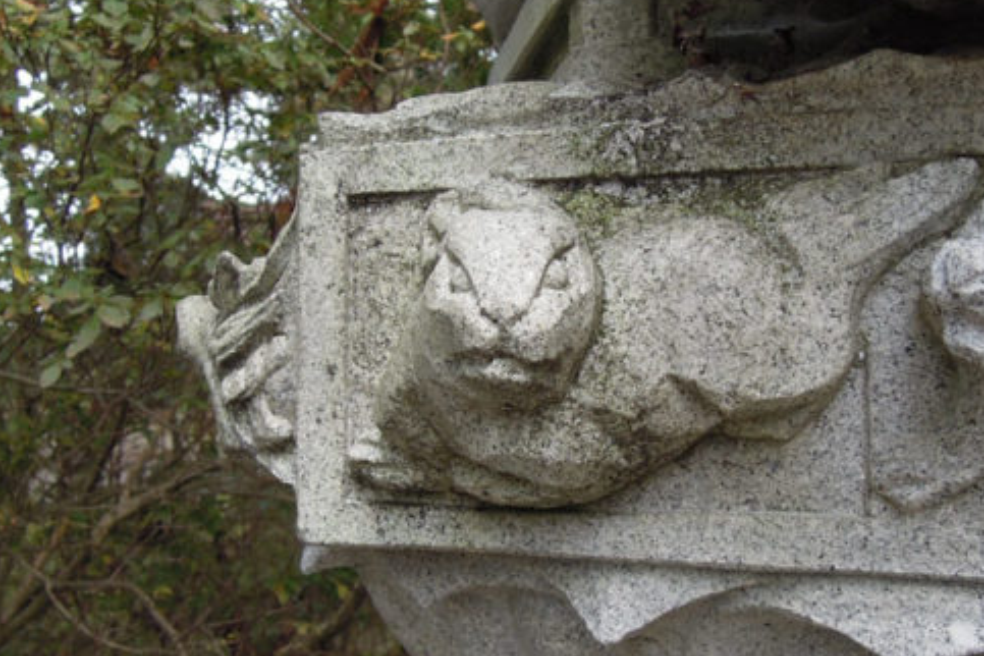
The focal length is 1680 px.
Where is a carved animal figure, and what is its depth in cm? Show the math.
Pixel: (626, 333)
Endpoints: (357, 443), (962, 198)
Apparent size = sqrt((962 - 357)^2 + (443 - 198)^2) = 653 px
Actual size ≈ 26.0 cm
Depth = focal length * actual size / apparent size = 1680 * 26.0 / 653 = 66.9 cm
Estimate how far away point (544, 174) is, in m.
0.717
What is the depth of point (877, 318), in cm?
67.4
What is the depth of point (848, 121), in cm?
68.1
